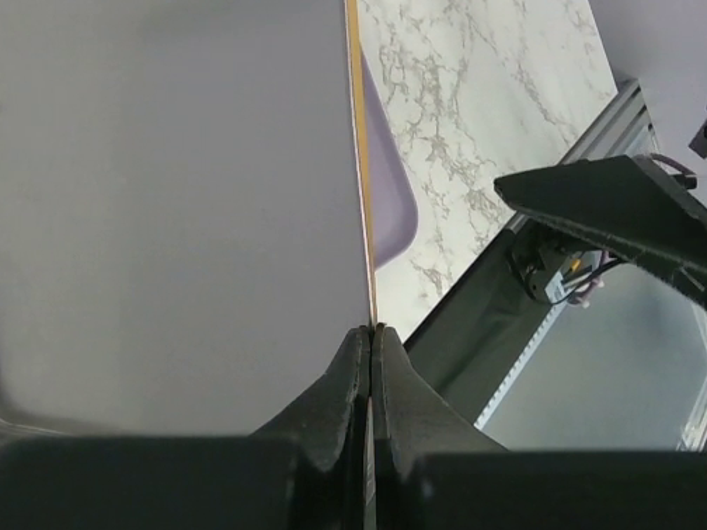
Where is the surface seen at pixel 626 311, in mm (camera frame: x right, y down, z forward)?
(372, 64, 733)

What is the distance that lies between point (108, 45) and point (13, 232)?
104 mm

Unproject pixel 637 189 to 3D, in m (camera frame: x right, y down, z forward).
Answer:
(0.105, -0.028, 0.198)

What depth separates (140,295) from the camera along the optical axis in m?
0.237

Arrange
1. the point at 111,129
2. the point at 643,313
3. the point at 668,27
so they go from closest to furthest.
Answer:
the point at 111,129
the point at 668,27
the point at 643,313

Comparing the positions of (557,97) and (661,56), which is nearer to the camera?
(557,97)

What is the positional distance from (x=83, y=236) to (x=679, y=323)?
34.74 inches

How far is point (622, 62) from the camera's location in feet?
2.498

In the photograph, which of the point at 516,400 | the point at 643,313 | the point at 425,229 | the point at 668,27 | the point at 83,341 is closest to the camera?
the point at 83,341

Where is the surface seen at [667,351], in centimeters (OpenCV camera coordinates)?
(48.1, 13.2, 81.9)

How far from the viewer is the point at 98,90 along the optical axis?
0.750ft

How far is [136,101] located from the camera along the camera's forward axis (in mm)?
222

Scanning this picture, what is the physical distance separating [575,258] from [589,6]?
0.336 meters

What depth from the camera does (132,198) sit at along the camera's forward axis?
0.230 m

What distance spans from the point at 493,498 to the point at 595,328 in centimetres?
71.6

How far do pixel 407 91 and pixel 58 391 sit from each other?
0.357 m

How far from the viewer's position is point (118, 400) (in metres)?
0.256

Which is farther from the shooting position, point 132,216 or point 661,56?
point 661,56

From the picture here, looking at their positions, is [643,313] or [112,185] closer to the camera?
[112,185]

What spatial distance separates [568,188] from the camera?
191 millimetres

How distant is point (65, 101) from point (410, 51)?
0.327 meters

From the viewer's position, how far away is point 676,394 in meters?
0.840

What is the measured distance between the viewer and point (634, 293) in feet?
2.456
